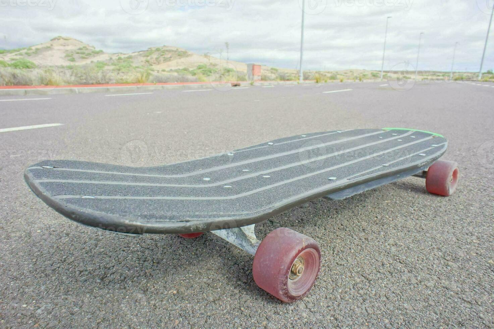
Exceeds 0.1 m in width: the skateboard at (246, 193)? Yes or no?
Yes.

